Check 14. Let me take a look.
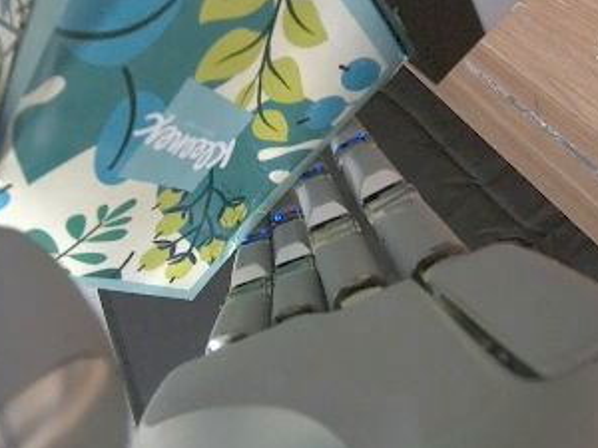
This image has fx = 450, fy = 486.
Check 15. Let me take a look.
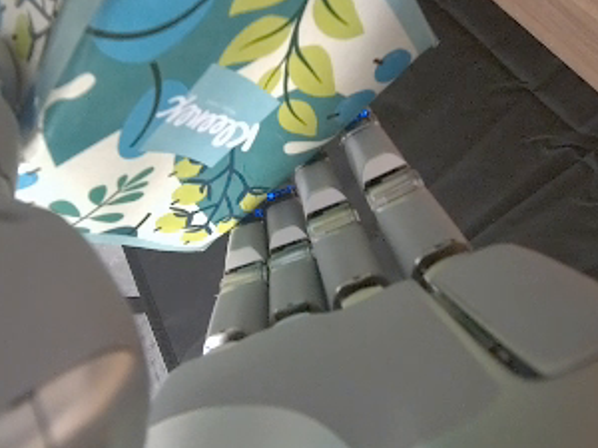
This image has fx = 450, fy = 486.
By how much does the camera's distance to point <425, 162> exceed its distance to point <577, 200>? Approx. 10.1 cm
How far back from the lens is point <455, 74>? Approx. 67.7 cm
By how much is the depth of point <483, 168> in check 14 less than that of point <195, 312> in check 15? 19.9 cm
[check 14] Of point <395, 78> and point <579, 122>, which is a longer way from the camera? Point <395, 78>
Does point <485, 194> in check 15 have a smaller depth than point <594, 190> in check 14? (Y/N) N
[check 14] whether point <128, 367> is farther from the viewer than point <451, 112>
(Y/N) Y
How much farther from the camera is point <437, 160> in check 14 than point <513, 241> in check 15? 10.5 cm
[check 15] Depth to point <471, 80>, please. Approx. 66.4 cm
